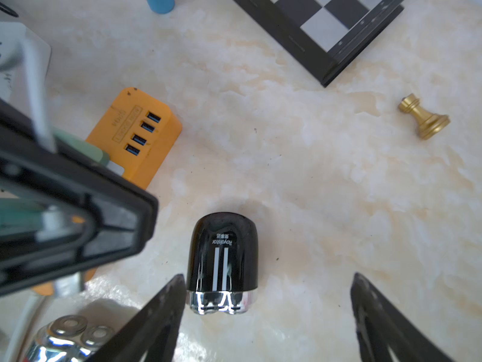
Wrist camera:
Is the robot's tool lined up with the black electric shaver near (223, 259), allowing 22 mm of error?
nope
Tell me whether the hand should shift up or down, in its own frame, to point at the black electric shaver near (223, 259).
down
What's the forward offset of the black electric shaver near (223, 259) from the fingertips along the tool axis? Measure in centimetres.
5.0 cm
